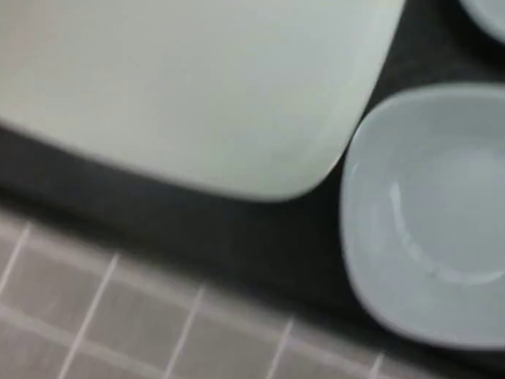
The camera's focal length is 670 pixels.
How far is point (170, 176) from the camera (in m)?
0.339
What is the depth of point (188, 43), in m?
0.359
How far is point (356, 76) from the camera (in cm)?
35.0
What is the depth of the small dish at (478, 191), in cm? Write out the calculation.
True size: about 12.8 cm
Edge pixels: (478, 84), (478, 349)
Apparent size = 349 - 84 = 265 px
Distance = focal length * true size / apparent size = 670 * 12.8 / 265 = 32.4 cm
